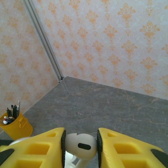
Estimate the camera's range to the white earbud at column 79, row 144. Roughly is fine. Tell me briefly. Around 9 cm.
